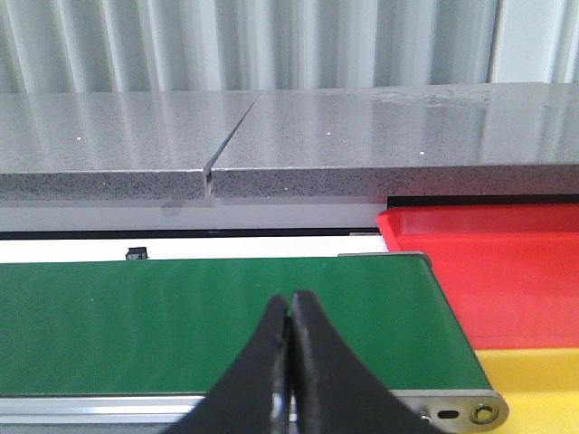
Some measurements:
Give me the fingertip distance to the red tray at (507,258). Answer in a sentence.
The red tray at (507,258) lies roughly 436 mm from the fingertips.

What is the fingertip distance to the belt at (181,317)? Answer in a sentence.
The distance separating the belt at (181,317) from the fingertips is 210 mm.

